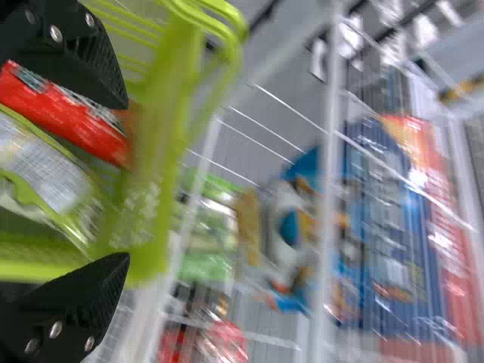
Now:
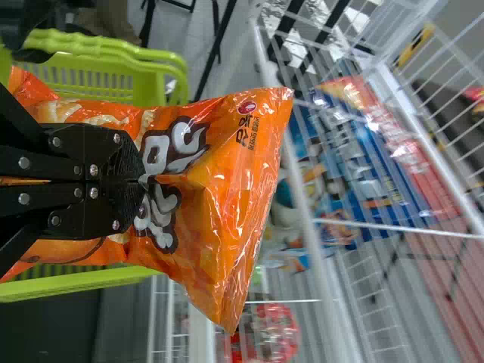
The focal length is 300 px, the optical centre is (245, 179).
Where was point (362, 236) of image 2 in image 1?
[359, 320]
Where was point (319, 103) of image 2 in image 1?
[369, 142]
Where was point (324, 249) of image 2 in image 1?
[307, 310]
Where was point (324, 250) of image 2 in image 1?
[308, 311]
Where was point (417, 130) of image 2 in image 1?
[469, 221]
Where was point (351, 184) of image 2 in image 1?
[368, 255]
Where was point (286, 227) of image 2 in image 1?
[276, 264]
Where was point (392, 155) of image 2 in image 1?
[430, 237]
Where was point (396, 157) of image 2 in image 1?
[433, 241]
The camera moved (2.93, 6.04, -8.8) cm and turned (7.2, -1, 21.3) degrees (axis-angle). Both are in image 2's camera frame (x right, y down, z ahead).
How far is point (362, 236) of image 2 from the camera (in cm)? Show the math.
In image 1: (359, 320)
Lens distortion: small
Without the rotation = (359, 320) rotated by (-7.2, 1, -21.3) degrees = (426, 312)
Parallax in y = 312 − 236 = 76 px
Pixels from centre = 312 − 179 = 133 px
Depth = (focal length × move down − pixels from centre × move ahead) / parallax = (300 × 6.04 − 133 × (-8.8)) / 76 = (1812 − (-1170.4)) / 76 = 2982.4 / 76 = 39.2 cm
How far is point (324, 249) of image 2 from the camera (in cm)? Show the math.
In image 1: (307, 310)
Lens distortion: small
Without the rotation = (307, 310) rotated by (-7.2, 1, -21.3) degrees = (370, 322)
Parallax in y = 322 − 249 = 73 px
Pixels from centre = 322 − 179 = 143 px
Depth = (focal length × move down − pixels from centre × move ahead) / parallax = (300 × 6.04 − 143 × (-8.8)) / 73 = (1812 − (-1258.4)) / 73 = 3070.4 / 73 = 42.1 cm
